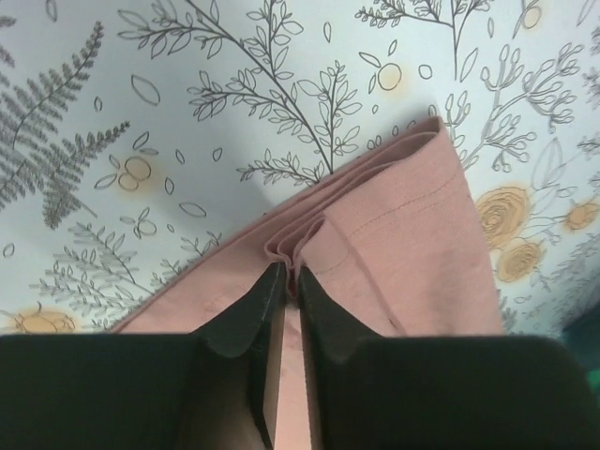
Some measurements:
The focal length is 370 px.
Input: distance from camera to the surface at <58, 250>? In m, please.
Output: 0.136 m
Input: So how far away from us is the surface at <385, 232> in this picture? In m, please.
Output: 0.159 m
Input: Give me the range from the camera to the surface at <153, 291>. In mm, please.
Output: 156 mm
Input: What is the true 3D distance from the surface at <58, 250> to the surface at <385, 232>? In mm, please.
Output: 130 mm
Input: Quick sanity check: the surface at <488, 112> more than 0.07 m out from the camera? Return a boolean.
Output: True
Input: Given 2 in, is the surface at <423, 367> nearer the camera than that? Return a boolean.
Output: True
